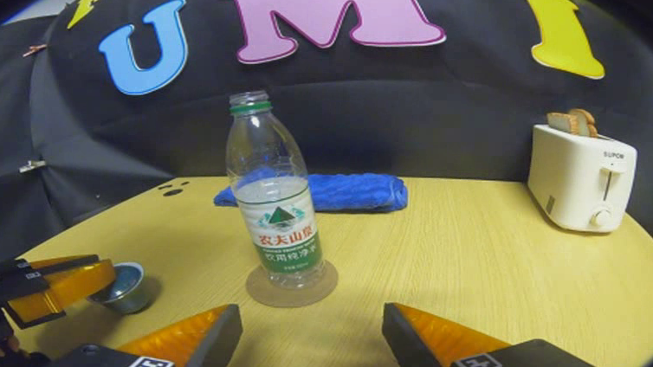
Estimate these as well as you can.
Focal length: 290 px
<question>distance camera the round coaster at (292,287)
Measure in centimetres. No need to be exact. Tell me briefly.</question>
<answer>Estimated at 25 cm.</answer>
<question>What's the depth of the teacup at (126,289) in this frame (centimetres)? No need to be exact. Tell me briefly.</question>
<answer>21 cm.</answer>
<question>Estimate the distance between the camera and point (442,338). Measure in centimetres. No need to be exact. Tell me briefly.</question>
<answer>Somewhere near 9 cm.</answer>
<question>Which is further off, point (238,106) or point (371,135)? Answer in a sentence.</question>
<answer>Point (371,135) is deeper.</answer>
